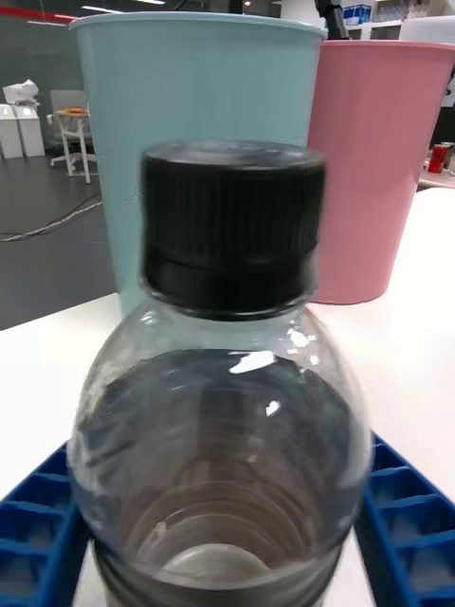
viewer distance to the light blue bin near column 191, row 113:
7.9 inches.
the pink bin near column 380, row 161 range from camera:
12.0 inches.
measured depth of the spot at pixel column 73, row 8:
218.8 inches.
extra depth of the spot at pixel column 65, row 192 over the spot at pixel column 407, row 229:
130.1 inches.
